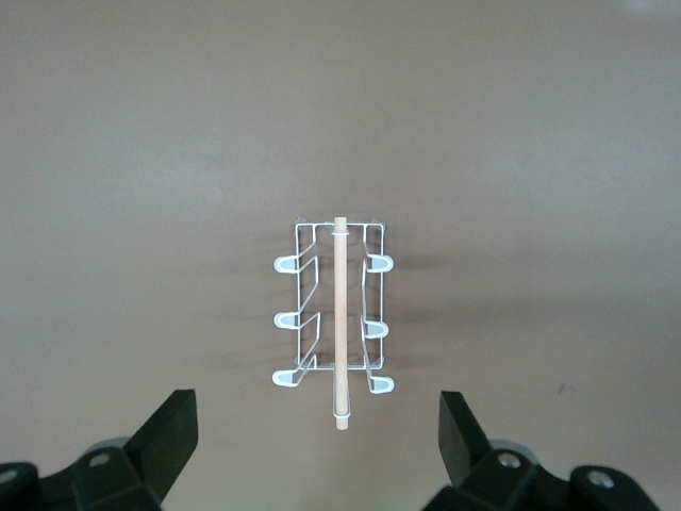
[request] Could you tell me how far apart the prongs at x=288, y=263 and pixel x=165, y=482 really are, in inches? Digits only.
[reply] 14
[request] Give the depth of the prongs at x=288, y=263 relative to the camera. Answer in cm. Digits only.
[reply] 48
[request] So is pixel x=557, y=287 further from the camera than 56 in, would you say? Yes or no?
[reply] no
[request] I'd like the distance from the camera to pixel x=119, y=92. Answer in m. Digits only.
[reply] 0.61
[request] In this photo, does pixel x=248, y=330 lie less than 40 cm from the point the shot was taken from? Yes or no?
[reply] no
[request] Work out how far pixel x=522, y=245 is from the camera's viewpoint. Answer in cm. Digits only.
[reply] 64
